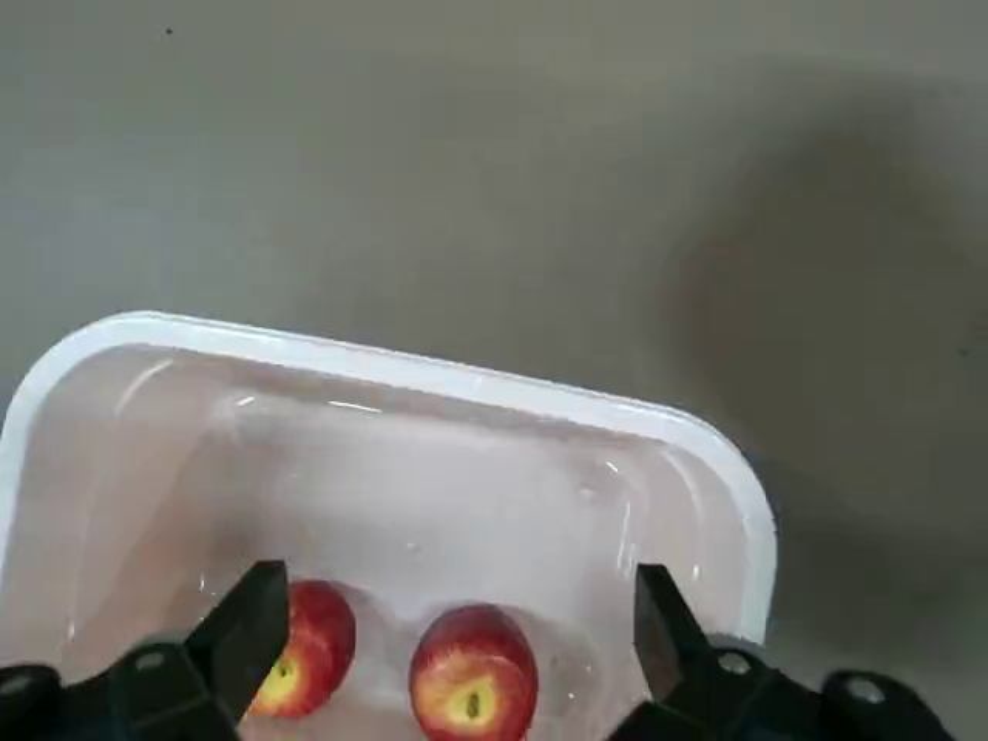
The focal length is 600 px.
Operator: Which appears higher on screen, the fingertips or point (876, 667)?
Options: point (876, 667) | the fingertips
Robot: the fingertips
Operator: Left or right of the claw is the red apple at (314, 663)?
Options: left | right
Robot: left
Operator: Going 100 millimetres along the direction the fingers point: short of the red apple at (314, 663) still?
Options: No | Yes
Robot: Yes
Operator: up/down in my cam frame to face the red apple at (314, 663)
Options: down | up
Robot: down
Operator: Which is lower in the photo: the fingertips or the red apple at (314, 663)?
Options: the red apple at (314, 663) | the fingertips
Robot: the red apple at (314, 663)
